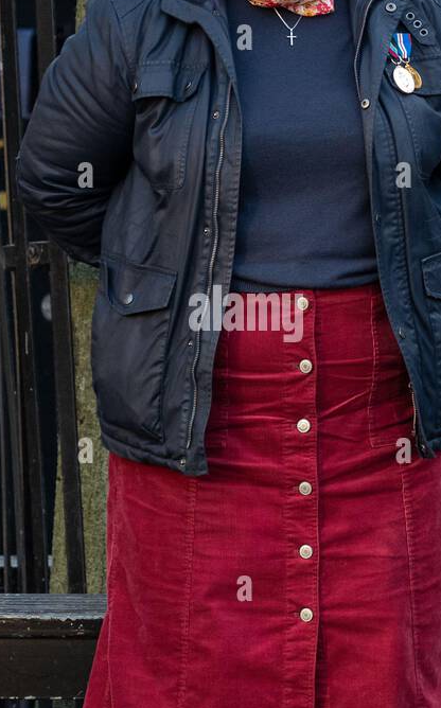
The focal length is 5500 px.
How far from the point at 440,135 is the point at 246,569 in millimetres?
814

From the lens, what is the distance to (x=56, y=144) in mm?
9334

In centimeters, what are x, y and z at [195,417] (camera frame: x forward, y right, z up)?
(894, -4, -10)

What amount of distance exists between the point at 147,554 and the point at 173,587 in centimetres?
9

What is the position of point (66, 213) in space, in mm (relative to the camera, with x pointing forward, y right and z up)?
(9476, -266, 242)

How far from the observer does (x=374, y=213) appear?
29.6ft

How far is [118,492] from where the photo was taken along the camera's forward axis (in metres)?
9.39

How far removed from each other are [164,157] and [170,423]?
443 mm

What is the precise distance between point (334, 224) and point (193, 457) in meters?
0.47

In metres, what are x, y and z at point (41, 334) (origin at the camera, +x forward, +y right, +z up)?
(13.42, -0.44, 0.05)

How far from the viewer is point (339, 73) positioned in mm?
9175

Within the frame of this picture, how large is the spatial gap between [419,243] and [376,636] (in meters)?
0.66

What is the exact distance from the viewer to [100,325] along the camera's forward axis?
923 cm

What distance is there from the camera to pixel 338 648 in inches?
361

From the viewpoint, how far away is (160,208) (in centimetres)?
911

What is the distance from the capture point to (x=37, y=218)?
963 cm

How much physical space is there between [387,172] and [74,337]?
188cm

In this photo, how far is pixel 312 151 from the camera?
907 cm
